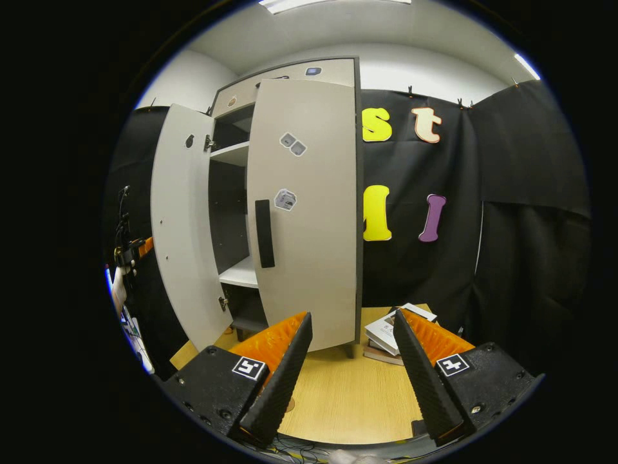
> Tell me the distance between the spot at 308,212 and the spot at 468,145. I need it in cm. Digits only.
110.2
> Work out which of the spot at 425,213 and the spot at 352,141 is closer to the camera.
spot at 352,141
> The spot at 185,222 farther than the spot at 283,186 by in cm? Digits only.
7.3
